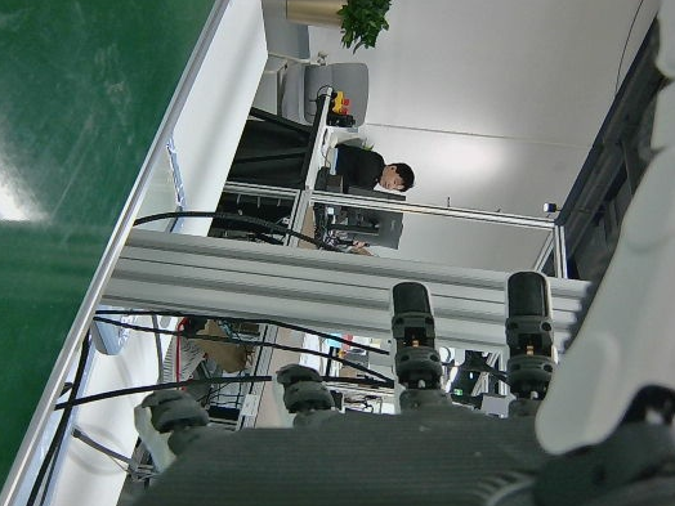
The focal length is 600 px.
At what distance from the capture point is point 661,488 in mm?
65

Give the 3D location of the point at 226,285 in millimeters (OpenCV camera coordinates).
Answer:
(-88, 25, 478)

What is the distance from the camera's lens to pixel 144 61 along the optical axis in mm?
348

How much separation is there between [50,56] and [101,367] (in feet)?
2.433

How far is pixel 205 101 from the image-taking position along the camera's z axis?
1.219 m

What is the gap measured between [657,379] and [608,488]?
1.5 centimetres

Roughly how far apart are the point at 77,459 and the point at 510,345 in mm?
834

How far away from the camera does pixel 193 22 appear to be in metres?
0.416

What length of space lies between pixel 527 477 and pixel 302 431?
3.7 cm

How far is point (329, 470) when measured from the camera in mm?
87

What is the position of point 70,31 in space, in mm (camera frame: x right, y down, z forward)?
(-119, -99, 269)

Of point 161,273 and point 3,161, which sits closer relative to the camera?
point 3,161

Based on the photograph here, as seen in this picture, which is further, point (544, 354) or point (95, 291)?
point (95, 291)

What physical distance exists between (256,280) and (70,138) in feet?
0.719

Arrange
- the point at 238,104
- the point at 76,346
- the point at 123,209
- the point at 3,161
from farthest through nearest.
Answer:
the point at 238,104, the point at 123,209, the point at 76,346, the point at 3,161

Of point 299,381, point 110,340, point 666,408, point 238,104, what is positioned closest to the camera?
point 666,408

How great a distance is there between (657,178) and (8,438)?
0.271m

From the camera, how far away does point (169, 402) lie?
18.7 centimetres

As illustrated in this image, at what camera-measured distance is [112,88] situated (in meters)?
0.314

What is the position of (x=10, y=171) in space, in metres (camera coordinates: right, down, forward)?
(-0.128, -0.032, 0.240)

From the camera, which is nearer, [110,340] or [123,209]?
[123,209]

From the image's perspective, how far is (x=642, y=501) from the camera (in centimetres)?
6.5

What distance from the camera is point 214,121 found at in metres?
1.305
